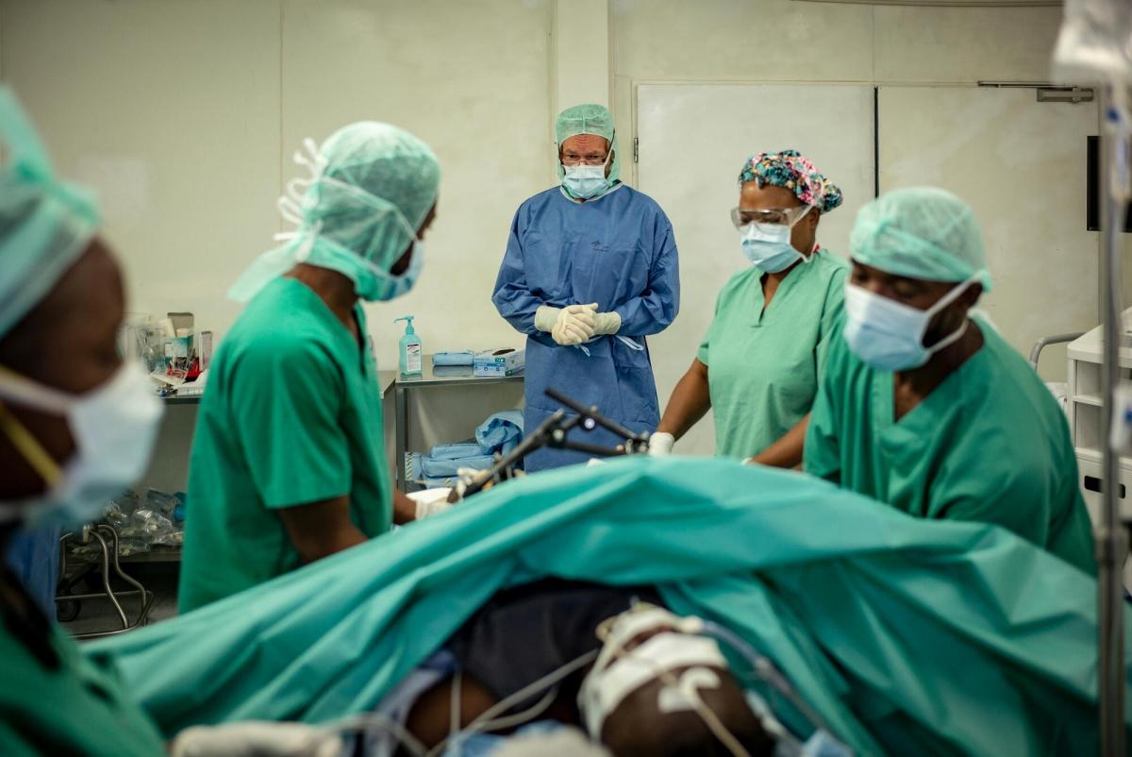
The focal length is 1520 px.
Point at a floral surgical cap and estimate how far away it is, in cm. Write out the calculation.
Position in the image: (792, 178)
Opposite edges: (746, 159), (842, 198)
Span in the image = √((842 - 746)² + (198 - 159)²) = 104 px
Physical span ≈ 22.5 cm
Distance = focal length × physical span / span in the image = 1520 × 22.5 / 104 = 328.8 cm
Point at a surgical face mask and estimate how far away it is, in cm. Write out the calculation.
Position in the image: (893, 328)
Opposite edges: (844, 328), (966, 328)
Span in the image = 966 - 844 = 122 px
Physical span ≈ 19.3 cm
Distance = focal length × physical span / span in the image = 1520 × 19.3 / 122 = 240.5 cm
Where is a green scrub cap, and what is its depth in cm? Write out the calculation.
Position in the image: (353, 205)
Opposite edges: (242, 300), (425, 144)
Span in the image = √((425 - 242)² + (300 - 144)²) = 240 px
Physical span ≈ 38.6 cm
Distance = focal length × physical span / span in the image = 1520 × 38.6 / 240 = 244.5 cm
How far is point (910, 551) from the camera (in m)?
2.179
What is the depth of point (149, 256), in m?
4.840
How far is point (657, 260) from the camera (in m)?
4.241
